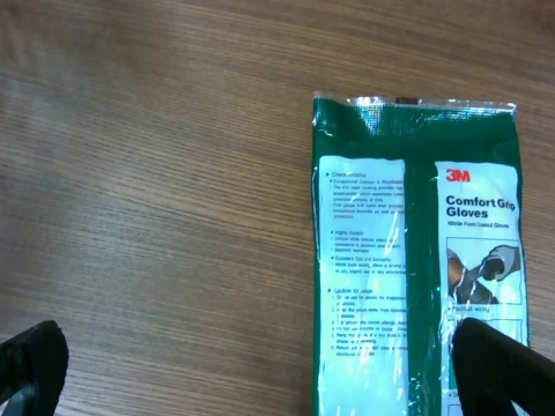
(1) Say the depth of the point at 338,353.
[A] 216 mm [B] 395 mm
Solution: A
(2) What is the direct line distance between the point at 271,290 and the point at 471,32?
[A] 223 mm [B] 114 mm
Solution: A
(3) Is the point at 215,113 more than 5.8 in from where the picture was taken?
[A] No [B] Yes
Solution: B
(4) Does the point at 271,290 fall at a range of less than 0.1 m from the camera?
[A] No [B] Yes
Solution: A
